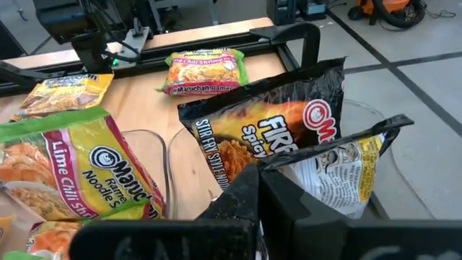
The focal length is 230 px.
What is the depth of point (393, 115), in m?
1.443
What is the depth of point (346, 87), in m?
1.685
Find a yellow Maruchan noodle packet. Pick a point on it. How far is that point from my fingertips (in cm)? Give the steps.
Where the fingertips would meet: pixel (255, 171), depth ≈ 10.9 cm
Yellow Maruchan noodle packet: pixel (74, 92), depth ≈ 40.0 cm
Ahead = object depth - fingertip depth = 40.0 - 10.9 = 29.1 cm
Right of the fingertips ≈ -28.2 cm
Down from the fingertips ≈ -8.5 cm
Total distance = √(ahead² + right² + down²) = √(29.1² + (-28.2)² + (-8.5)²) = 41.4 cm
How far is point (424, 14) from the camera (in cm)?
221.2
